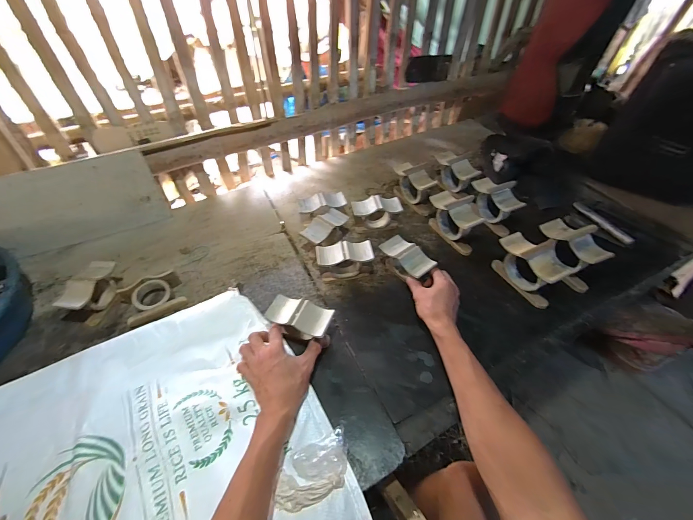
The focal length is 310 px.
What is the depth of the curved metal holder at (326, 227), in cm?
67.6
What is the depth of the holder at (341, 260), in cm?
63.8
